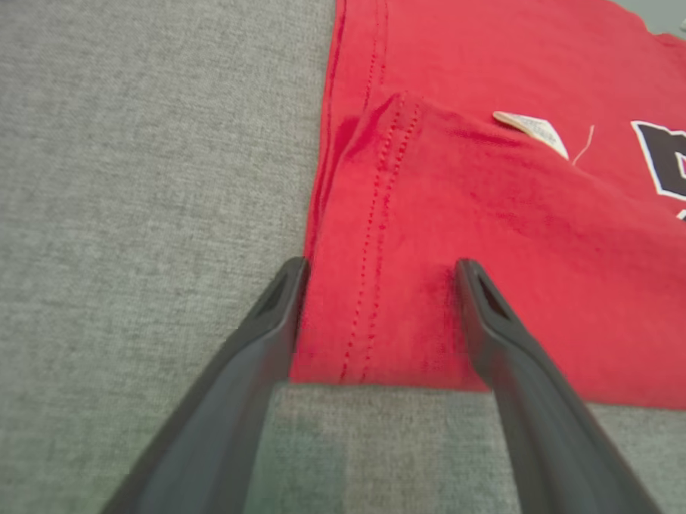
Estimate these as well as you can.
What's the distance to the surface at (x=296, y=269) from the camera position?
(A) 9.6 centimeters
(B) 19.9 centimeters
A
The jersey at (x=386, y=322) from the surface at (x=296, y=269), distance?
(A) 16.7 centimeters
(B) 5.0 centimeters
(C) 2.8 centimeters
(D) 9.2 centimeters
C
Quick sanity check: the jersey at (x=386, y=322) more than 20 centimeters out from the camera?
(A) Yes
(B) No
B
